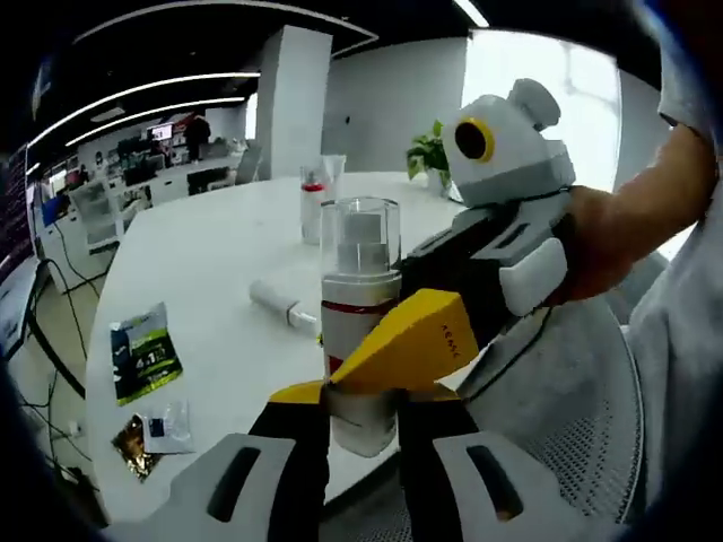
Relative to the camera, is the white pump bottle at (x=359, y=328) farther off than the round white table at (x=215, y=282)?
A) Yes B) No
B
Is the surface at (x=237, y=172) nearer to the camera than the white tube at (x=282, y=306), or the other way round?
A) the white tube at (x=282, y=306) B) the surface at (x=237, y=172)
A
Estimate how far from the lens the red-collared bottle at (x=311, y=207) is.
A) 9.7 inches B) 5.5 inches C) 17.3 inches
C
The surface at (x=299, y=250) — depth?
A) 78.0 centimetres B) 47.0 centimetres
B
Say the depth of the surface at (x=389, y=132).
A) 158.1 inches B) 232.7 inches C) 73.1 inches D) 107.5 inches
D
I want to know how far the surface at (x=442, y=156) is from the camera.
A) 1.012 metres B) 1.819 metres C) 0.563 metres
A
